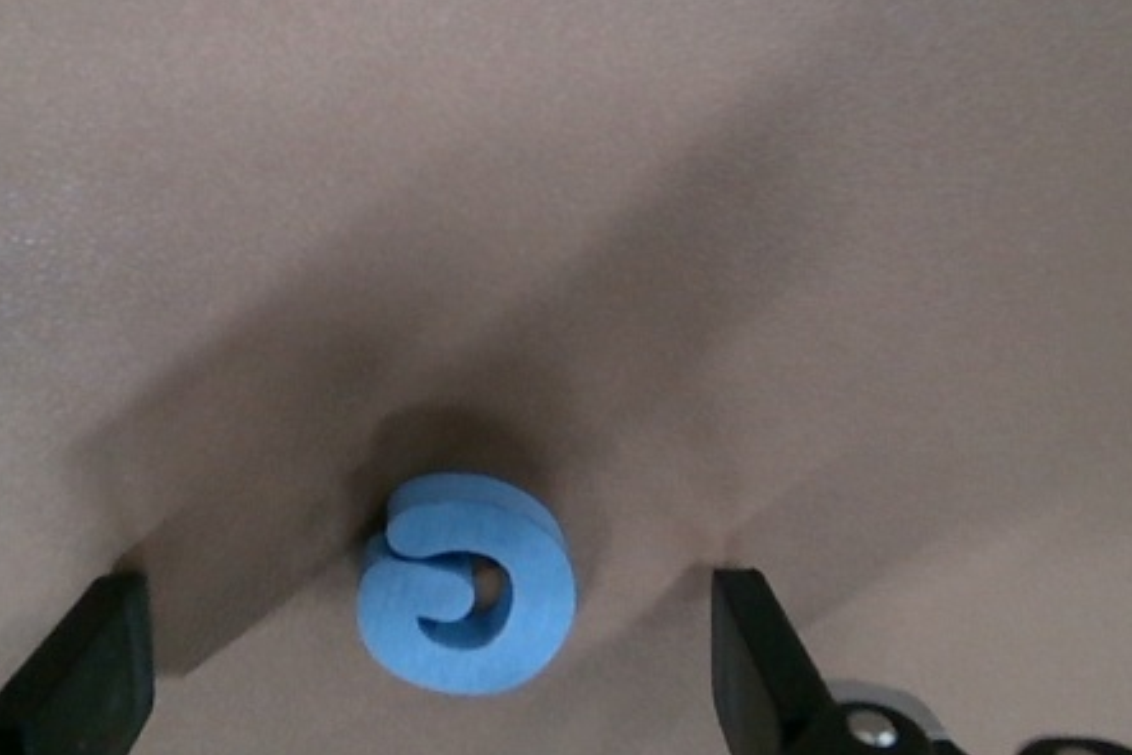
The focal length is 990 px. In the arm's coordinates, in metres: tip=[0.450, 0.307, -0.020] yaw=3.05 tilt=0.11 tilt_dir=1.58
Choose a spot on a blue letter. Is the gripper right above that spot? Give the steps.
Blue letter: at (465, 580)
Where the gripper would land: (430, 592)
Gap right in the image ≈ 0.007 m
Gap up in the image ≈ 0.016 m
Image right, in the arm's axes = (cos(yaw), sin(yaw)) = (cos(3.05), sin(3.05)) = (-0.996, 0.091)
Image up, in the arm's axes = (-sin(yaw), cos(yaw)) = (-0.091, -0.996)
Move = gap right × image right + gap up × image up = 0.007 × (-0.996, 0.091) + 0.016 × (-0.091, -0.996) = (-0.008, -0.015) m
New position = tip + move = (0.450, 0.307) + (-0.008, -0.015) = (0.442, 0.292) m
Length of the move = √((-0.008)² + (-0.015)²) = 0.017 m
Lined up (within 0.02 m)? 0.017 < 0.02, so yes
